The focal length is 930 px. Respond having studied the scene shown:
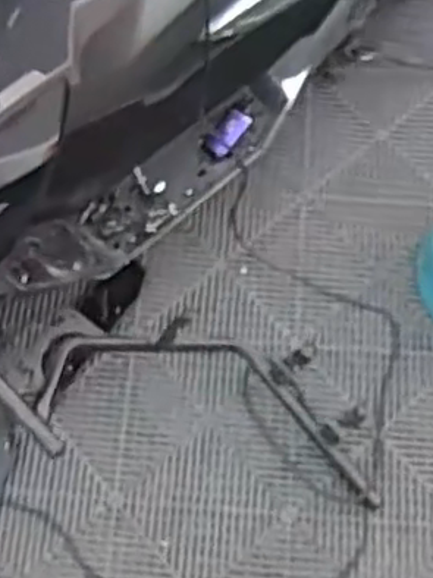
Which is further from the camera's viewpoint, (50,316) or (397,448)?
(397,448)

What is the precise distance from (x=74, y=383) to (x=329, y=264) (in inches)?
19.39

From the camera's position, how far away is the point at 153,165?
4.622 ft

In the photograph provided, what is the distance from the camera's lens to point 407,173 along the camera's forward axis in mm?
1726

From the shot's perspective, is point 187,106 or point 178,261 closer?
point 187,106

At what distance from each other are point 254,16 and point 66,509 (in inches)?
32.98

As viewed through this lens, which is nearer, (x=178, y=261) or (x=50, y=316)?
(x=50, y=316)

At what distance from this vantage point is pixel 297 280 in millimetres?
1642

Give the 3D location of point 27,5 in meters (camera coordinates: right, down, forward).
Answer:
(-0.216, -0.324, 1.034)

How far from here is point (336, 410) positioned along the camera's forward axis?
1.535 m

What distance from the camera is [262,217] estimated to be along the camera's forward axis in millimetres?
1708

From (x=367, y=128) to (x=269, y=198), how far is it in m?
0.233

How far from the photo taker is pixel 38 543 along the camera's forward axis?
1513mm

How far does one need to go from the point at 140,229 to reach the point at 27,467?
1.474 ft

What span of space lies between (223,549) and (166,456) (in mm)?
174

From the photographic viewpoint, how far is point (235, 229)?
1.684m

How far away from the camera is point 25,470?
60.62 inches

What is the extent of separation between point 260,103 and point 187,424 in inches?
21.67

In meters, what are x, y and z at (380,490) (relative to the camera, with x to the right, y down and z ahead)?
(0.261, 0.319, 1.506)

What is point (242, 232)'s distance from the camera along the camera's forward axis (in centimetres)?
169.3

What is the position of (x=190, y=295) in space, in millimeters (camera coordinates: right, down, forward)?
(-47, 10, 1639)
